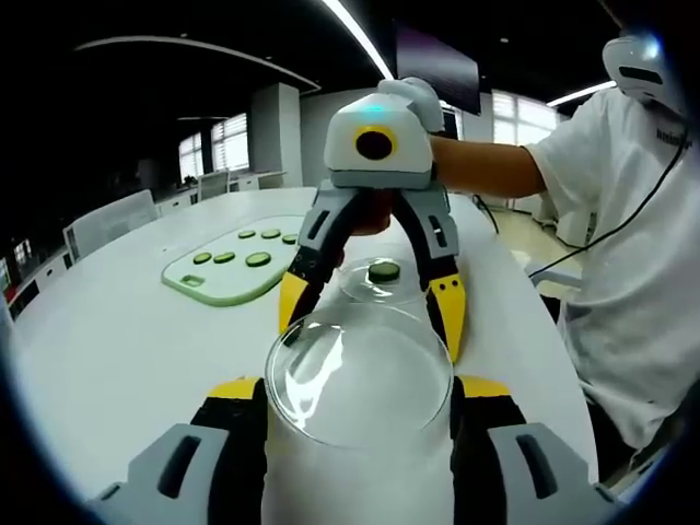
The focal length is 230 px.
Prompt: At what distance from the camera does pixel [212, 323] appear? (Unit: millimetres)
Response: 167mm

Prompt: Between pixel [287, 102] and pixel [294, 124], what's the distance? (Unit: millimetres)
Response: 519mm

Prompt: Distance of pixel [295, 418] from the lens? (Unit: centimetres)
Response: 9.6cm

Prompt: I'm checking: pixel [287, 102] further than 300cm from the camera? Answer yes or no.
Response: yes

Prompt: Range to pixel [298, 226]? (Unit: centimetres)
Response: 38.7cm

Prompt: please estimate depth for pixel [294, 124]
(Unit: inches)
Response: 154.7in

